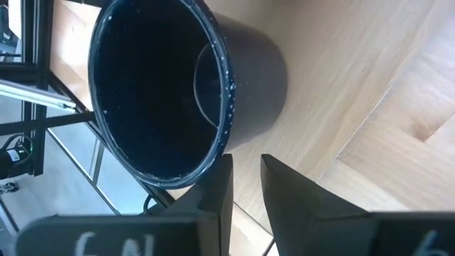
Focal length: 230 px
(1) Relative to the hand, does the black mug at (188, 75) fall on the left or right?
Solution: left
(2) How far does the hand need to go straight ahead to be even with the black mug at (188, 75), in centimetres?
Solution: 10.2 centimetres
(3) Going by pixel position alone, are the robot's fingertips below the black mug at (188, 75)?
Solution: yes
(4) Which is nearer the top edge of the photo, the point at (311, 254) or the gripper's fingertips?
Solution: the gripper's fingertips
